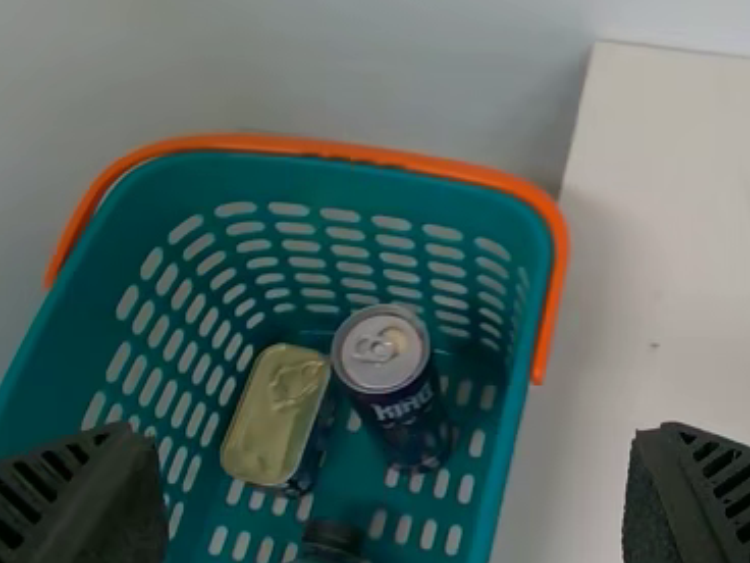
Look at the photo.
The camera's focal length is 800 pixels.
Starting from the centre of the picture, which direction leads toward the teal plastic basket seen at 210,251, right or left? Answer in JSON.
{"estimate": "left"}
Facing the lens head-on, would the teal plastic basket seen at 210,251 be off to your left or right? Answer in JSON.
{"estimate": "right"}
